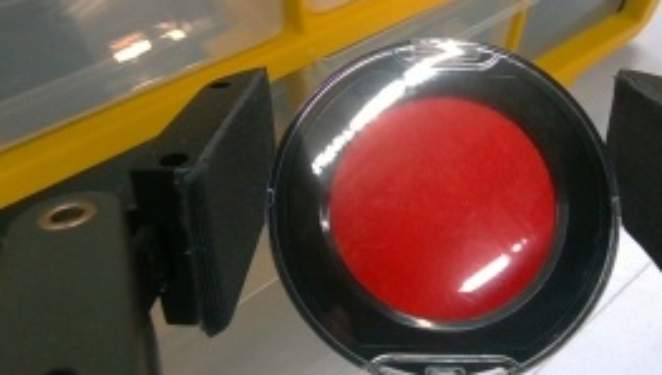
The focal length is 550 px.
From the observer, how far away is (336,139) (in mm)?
92

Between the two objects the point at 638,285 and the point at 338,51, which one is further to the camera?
the point at 638,285

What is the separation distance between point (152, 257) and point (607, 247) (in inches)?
2.71

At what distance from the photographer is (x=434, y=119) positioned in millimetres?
90

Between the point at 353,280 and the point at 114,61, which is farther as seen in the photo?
the point at 114,61

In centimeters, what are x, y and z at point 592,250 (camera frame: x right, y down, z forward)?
(4.2, 1.0, 8.3)

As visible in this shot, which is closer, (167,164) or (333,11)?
(167,164)

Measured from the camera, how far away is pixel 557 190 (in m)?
0.087

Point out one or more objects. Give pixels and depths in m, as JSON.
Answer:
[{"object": "round red compact", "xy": [444, 207], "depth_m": 0.088}]

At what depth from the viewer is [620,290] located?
249 mm

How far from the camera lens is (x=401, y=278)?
86mm

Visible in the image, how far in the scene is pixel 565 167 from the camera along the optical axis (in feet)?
0.284

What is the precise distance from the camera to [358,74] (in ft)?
0.303

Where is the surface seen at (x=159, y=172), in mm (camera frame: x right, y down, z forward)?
(-23, -2, 78)

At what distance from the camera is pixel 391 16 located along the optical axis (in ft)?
0.638

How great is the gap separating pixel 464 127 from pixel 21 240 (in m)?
0.064

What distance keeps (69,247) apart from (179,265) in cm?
1.6
